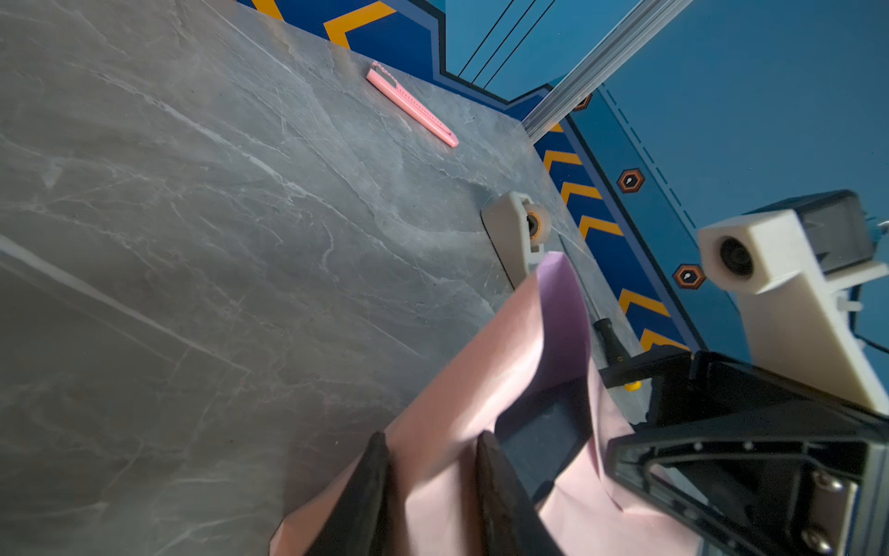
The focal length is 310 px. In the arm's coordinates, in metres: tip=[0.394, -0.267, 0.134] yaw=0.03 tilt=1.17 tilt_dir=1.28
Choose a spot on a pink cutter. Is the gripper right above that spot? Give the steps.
Pink cutter: pixel (381, 78)
Going straight down, the gripper lands at: (430, 452)
Error right in the picture ≈ 0.001 m
Error up in the picture ≈ 0.378 m
Picture right, in the arm's axes = (cos(yaw), sin(yaw)) = (cos(0.03), sin(0.03)) = (1.000, 0.030)
Picture up, in the arm's axes = (-sin(yaw), cos(yaw)) = (-0.030, 1.000)
Move = error right · picture right + error up · picture up = 0.001 · (1.000, 0.030) + 0.378 · (-0.030, 1.000) = (-0.010, 0.378) m
Target = tip + move = (0.394, -0.267) + (-0.010, 0.378) = (0.384, 0.111) m
Distance to move = √((-0.010)² + 0.378²) = 0.378 m
Lined up (within 0.02 m)? 0.378 ≥ 0.02, so no
